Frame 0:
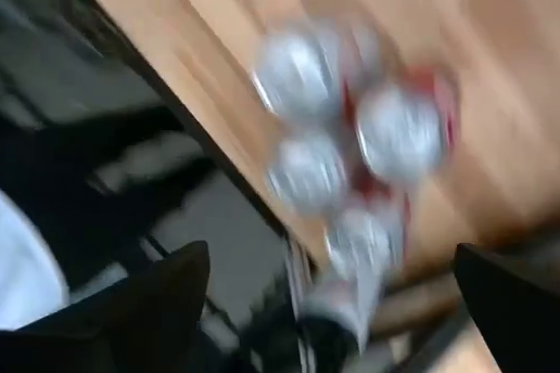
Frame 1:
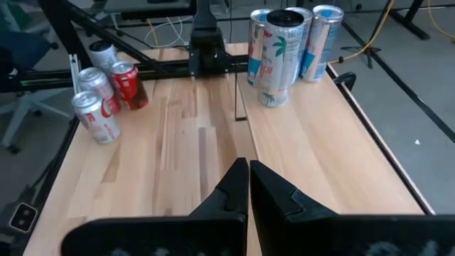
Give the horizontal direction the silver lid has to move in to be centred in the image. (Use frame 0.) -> left
